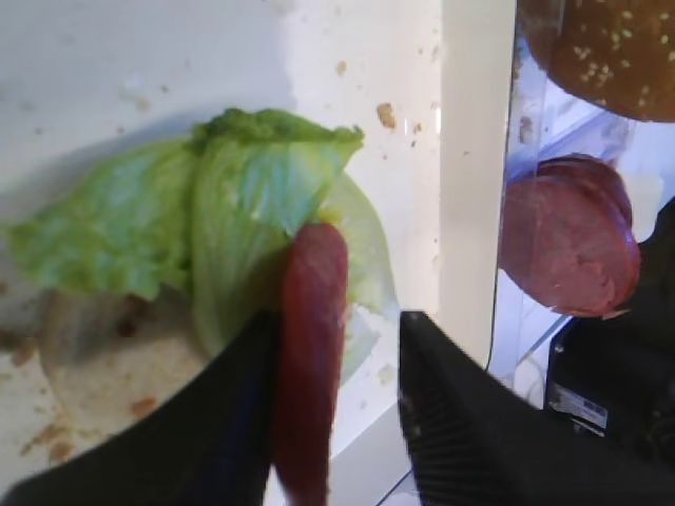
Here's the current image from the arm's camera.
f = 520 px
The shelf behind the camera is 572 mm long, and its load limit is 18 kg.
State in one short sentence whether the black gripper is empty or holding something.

The gripper is holding something red.

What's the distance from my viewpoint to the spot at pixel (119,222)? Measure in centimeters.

10 centimetres

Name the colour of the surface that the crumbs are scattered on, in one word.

White

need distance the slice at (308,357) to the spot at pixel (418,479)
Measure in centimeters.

3 centimetres

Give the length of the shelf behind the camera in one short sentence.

The shelf behind the camera is 572 mm long.

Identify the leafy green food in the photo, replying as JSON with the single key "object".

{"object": "lettuce"}

